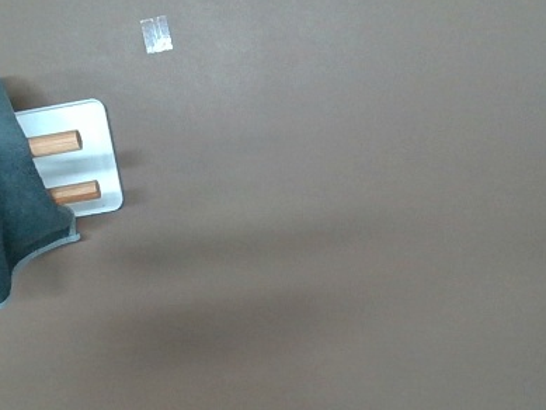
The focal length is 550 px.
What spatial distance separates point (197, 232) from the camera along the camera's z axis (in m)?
0.53

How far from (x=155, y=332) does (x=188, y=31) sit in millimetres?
292

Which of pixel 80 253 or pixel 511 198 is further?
pixel 511 198

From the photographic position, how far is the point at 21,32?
0.48 metres

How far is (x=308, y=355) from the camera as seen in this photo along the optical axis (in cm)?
55.9

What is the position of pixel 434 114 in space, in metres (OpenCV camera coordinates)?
(0.152, -0.085, 0.540)

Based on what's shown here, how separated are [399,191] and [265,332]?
19.2cm

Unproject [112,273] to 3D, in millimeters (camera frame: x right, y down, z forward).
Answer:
(-159, 67, 523)

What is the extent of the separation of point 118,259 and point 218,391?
172 millimetres

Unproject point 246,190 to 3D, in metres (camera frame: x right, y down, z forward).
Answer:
(-0.027, -0.014, 0.528)

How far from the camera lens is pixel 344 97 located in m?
0.53

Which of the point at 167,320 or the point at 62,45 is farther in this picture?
the point at 167,320

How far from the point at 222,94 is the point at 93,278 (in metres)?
0.22

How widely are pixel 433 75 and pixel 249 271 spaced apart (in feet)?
0.84

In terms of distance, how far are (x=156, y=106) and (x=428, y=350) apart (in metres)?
0.37

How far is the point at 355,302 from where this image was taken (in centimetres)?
55.7

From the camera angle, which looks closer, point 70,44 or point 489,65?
point 70,44

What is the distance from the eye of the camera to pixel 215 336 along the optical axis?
545 mm

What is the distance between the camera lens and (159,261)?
527 mm

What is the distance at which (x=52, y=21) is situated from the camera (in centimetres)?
48.6

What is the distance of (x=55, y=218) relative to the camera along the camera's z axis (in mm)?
424
